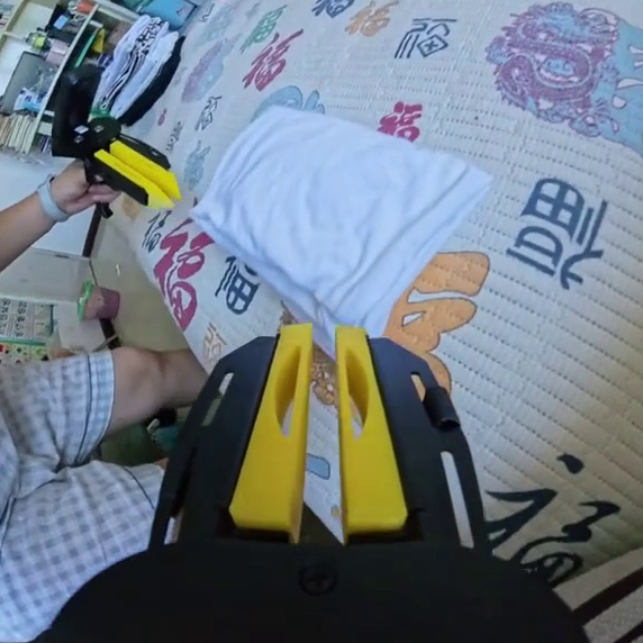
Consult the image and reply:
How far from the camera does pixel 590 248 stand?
5.52 inches

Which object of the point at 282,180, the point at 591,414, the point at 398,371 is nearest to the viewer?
the point at 398,371

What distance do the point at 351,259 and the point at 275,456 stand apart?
0.18m

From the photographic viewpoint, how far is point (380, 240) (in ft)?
0.71

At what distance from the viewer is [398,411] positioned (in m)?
0.08

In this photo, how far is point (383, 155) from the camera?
0.22 m

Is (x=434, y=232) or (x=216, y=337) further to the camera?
(x=216, y=337)

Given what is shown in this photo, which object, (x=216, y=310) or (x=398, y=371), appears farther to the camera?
(x=216, y=310)

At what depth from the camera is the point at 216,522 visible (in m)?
0.06

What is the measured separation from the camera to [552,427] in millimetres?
147

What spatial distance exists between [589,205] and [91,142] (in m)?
0.44

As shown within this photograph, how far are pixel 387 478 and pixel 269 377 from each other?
46 millimetres

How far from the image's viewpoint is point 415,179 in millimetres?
203

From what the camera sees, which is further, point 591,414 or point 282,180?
point 282,180

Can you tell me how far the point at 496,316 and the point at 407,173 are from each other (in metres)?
0.12

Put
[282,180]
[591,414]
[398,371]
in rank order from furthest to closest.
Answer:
[282,180], [591,414], [398,371]

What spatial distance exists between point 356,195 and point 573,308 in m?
0.17

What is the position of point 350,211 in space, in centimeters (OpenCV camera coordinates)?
(2.2, -8.3, 23.0)

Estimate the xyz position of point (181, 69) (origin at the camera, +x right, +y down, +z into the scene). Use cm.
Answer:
(-27.2, -49.8, 46.8)

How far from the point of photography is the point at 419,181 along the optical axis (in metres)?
0.20

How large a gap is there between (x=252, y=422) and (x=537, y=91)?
0.26 metres

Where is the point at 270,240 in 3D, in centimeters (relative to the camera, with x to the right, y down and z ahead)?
(-4.3, -6.8, 25.7)

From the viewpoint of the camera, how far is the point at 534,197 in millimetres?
159
